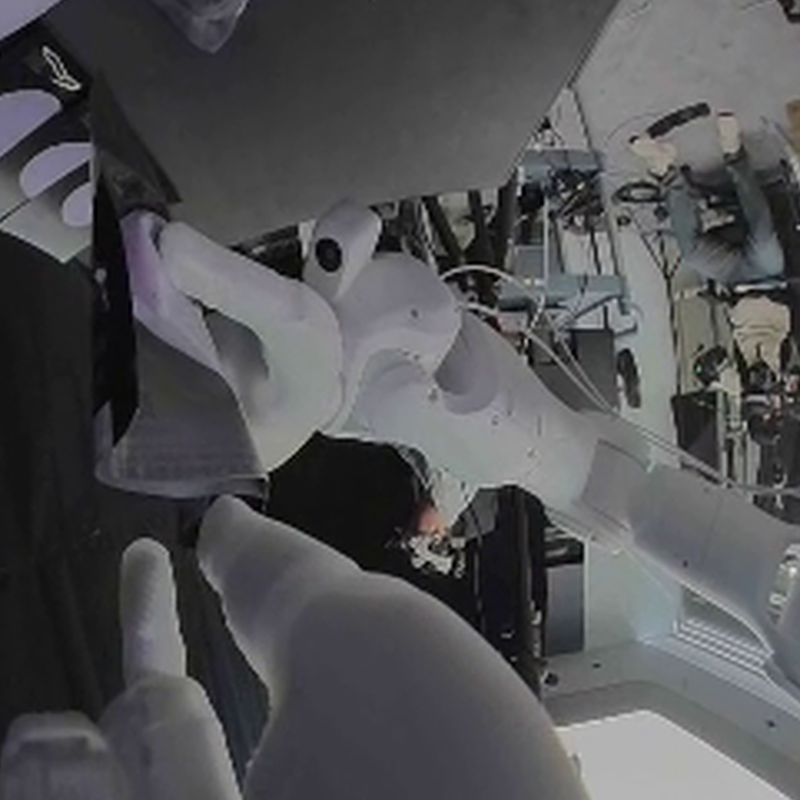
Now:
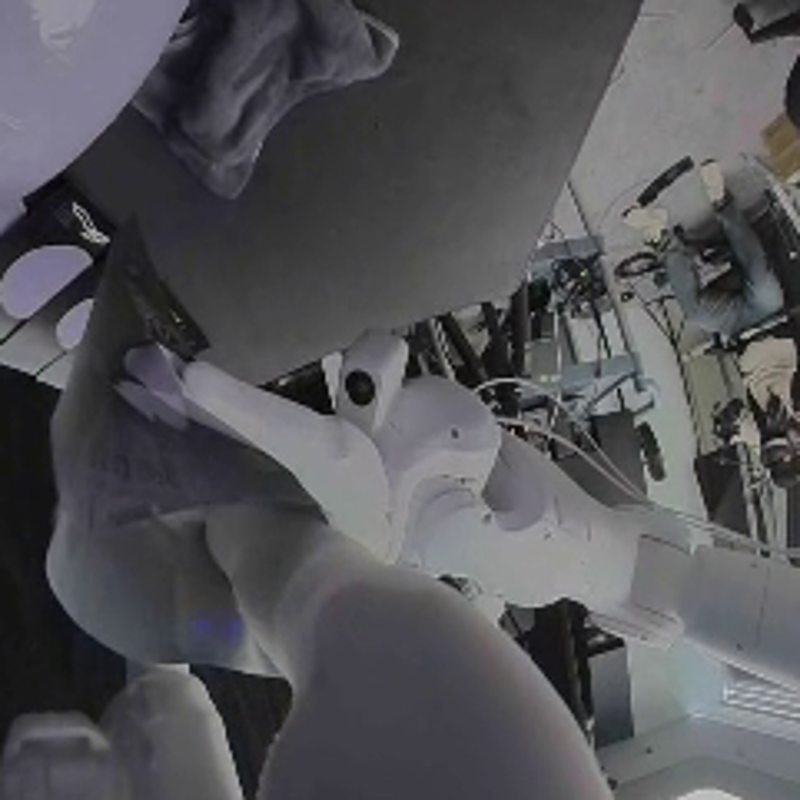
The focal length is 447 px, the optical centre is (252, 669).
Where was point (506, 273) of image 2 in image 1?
[495, 166]
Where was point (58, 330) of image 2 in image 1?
[21, 176]
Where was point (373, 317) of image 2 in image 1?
[353, 188]
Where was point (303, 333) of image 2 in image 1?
[280, 196]
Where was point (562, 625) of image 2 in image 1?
[519, 525]
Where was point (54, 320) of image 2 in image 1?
[18, 166]
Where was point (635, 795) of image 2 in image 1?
[580, 705]
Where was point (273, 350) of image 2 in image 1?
[247, 209]
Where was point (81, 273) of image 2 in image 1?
[49, 119]
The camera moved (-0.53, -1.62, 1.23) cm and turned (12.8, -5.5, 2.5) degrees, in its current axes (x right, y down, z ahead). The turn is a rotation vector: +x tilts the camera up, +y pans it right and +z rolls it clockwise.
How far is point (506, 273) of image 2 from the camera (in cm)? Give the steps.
Match in image 1: (495, 166)
Lens distortion: too large to triangulate
Depth ≈ 46.3 cm
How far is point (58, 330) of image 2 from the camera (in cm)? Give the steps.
Match in image 1: (21, 176)
Lens distortion: too large to triangulate
Depth ≈ 37.6 cm
